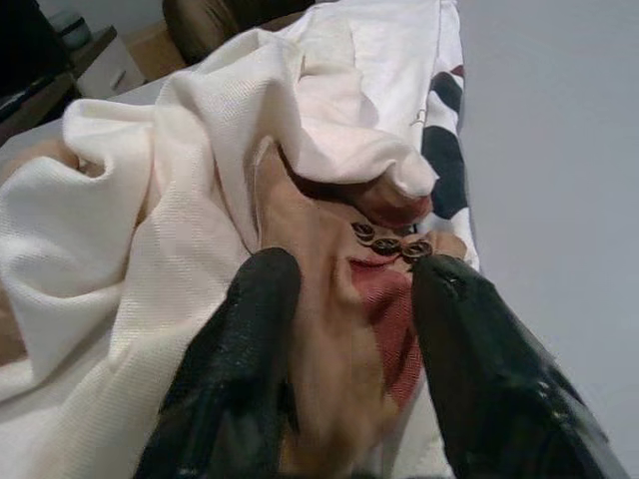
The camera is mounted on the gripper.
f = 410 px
> Is pixel x=193, y=209 more remote from the camera than pixel x=300, y=186? (yes/no)
no
> Is pixel x=370, y=166 more remote from the camera than pixel x=22, y=95? (yes/no)
no
> Is pixel x=269, y=114 more remote from the camera than pixel x=400, y=197? (yes/no)
no
